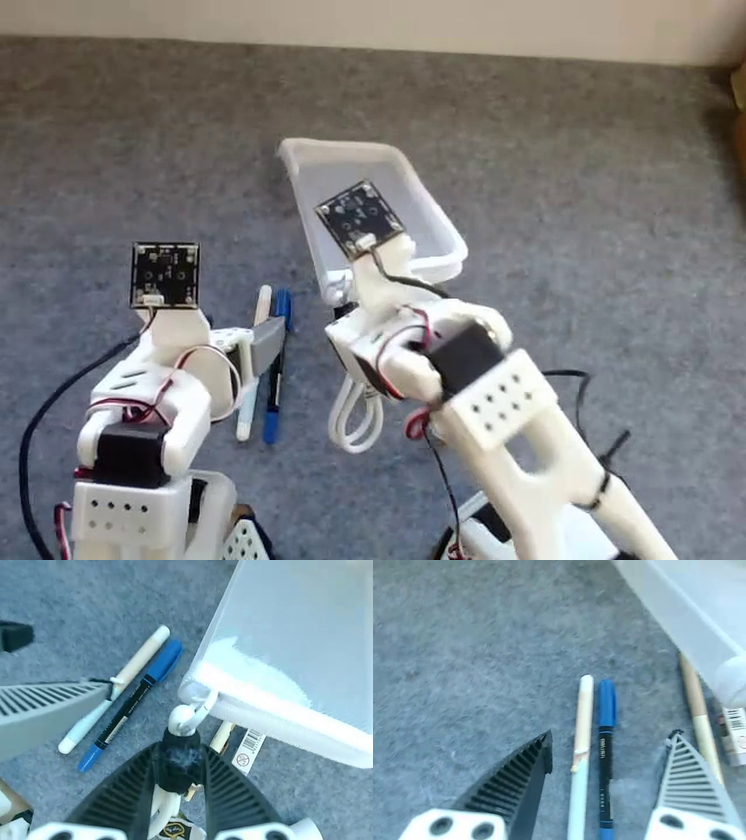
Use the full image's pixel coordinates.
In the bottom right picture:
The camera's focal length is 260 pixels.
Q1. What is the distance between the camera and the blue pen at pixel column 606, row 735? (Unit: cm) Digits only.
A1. 21.1

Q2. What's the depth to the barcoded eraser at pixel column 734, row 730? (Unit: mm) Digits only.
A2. 210

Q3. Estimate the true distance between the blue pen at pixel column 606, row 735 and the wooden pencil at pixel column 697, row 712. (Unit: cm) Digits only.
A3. 8.1

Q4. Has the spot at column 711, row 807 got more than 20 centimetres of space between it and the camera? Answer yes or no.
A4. No.

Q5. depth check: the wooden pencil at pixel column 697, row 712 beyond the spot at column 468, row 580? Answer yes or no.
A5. No.

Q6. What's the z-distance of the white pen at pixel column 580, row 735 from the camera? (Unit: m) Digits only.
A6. 0.210

